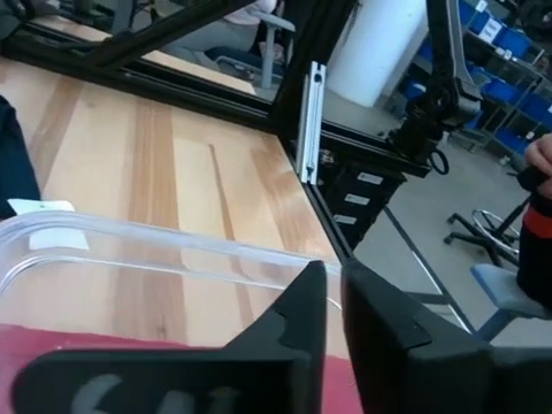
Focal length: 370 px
Seen from the camera, point (64,53) lies at a depth of 393 mm.
Looking through the camera, point (369,265) is about 1948 mm away.
The camera depth at point (181,102) is 446 mm.
